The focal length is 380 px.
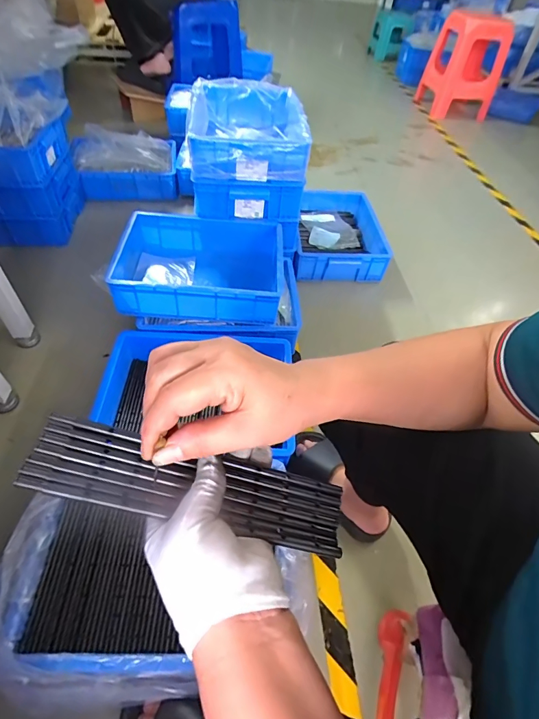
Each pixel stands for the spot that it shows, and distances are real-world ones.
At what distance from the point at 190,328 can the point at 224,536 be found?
29.85 inches

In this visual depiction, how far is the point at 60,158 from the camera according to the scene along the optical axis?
1.293 metres

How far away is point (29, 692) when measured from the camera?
1.672 ft

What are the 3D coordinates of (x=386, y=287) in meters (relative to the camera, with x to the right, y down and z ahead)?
(0.381, -0.236, 1.250)

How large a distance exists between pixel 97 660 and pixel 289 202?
1.059 meters

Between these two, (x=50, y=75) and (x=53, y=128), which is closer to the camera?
(x=53, y=128)

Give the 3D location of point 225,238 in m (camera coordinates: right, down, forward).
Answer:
(-0.126, -0.344, 1.091)

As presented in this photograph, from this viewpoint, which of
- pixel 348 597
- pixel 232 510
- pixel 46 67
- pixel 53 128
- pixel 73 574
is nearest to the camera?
pixel 232 510

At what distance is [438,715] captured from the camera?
1.369ft

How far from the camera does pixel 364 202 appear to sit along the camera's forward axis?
143.4 centimetres

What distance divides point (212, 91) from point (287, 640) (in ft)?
4.819

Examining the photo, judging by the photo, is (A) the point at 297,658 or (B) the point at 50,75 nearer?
(A) the point at 297,658

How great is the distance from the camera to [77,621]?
22.34 inches

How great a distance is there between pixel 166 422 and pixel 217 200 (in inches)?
37.93

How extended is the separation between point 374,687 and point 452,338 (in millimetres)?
607

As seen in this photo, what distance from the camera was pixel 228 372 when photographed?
232 mm

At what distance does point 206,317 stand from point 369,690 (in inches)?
30.79

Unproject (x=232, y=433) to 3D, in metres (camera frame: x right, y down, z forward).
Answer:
(-0.023, 0.046, 0.239)

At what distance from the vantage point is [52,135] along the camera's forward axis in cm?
122.7

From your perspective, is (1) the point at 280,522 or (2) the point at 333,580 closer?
(1) the point at 280,522

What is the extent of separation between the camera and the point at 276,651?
0.207 meters

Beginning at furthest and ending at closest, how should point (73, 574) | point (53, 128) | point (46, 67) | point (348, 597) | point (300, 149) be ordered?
1. point (46, 67)
2. point (53, 128)
3. point (300, 149)
4. point (348, 597)
5. point (73, 574)

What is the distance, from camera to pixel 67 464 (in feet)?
0.842
